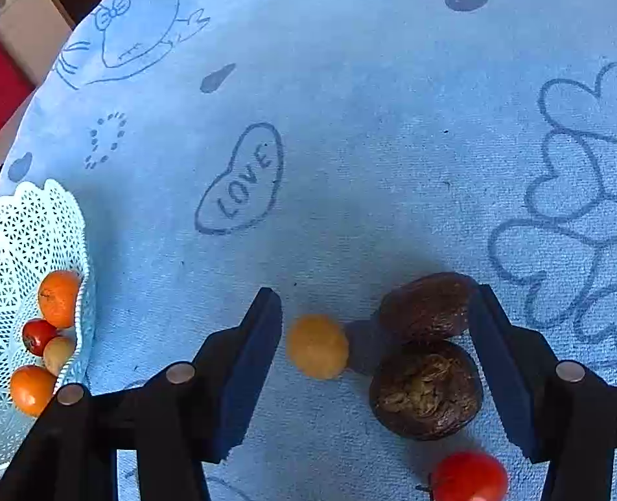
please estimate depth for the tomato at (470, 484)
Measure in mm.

112 mm

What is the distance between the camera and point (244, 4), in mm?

365 mm

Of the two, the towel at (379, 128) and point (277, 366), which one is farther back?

the towel at (379, 128)

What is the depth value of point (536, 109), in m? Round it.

0.18 m

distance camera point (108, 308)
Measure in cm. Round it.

24 cm

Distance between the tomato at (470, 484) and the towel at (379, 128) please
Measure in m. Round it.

0.19 m

